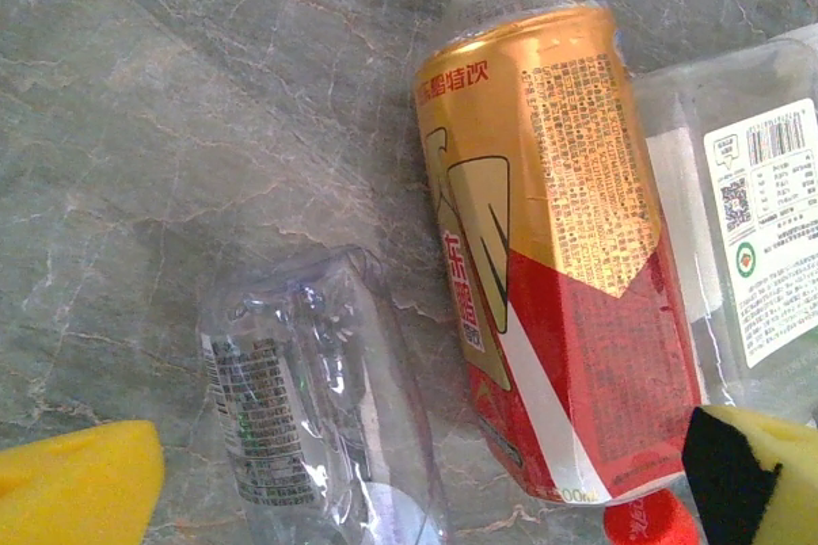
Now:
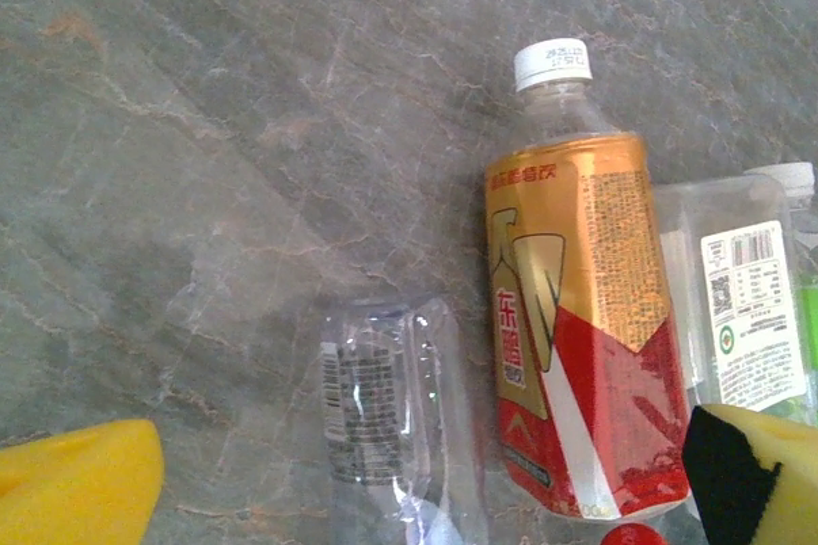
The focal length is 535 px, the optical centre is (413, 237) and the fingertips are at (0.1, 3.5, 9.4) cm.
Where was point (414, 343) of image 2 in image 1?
[307, 325]
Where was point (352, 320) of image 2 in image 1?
[225, 306]
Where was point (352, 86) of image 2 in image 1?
out of view
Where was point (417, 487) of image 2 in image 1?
[335, 501]
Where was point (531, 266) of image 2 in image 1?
[471, 201]
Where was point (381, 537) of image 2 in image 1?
out of view
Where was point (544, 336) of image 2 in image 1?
[496, 289]
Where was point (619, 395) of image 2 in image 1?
[598, 353]
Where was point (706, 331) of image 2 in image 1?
[717, 253]
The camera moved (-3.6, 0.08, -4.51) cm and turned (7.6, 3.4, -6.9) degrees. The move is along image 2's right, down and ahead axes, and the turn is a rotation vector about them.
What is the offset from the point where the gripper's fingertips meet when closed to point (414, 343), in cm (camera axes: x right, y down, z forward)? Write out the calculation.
Match in image 1: (307, 325)
Lens distortion: small
Without the rotation = (307, 325) rotated by (-7.6, -3.4, 6.9) degrees = (255, 385)
Parallax in x = 255 - 414 = -159 px
Pixels from centre = 255 - 413 = -158 px
Depth = (focal length * move right - pixels from centre * move ahead) / parallax = (535 * (-3.6) - (-158) * (-4.51)) / (-159) = (-1926 - 712.58) / (-159) = -2638.58 / (-159) = 16.6 cm
Right of the camera = (x - centre x) * depth / focal length = (414 - 413) * 16.6 / 535 = 0.0 cm
Down from the camera = (y - centre y) * depth / focal length = (343 - 237) * 16.6 / 535 = 3.3 cm
Offset = (right, down, depth) - fingertips = (0.0, 3.3, 16.6) - (0.1, 3.5, 9.4) = (-0.1, -0.2, 7.2) cm
Between the fingers? no
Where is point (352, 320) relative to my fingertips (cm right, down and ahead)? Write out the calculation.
Match in image 1: (225, 306)
Lens distortion: small
Without the rotation = (225, 306) rotated by (-7.6, -3.4, 6.9) degrees = (172, 356)
Parallax in x = 172 - 352 = -180 px
Pixels from centre = 172 - 413 = -241 px
Depth = (focal length * move right - pixels from centre * move ahead) / parallax = (535 * (-3.6) - (-241) * (-4.51)) / (-180) = (-1926 - 1086.91) / (-180) = -3012.91 / (-180) = 16.7 cm
Right of the camera = (x - centre x) * depth / focal length = (352 - 413) * 16.7 / 535 = -1.9 cm
Down from the camera = (y - centre y) * depth / focal length = (320 - 237) * 16.7 / 535 = 2.6 cm
Offset = (right, down, depth) - fingertips = (-1.9, 2.6, 16.7) - (0.1, 3.5, 9.4) = (-2.0, -0.9, 7.3) cm
Between the fingers? no
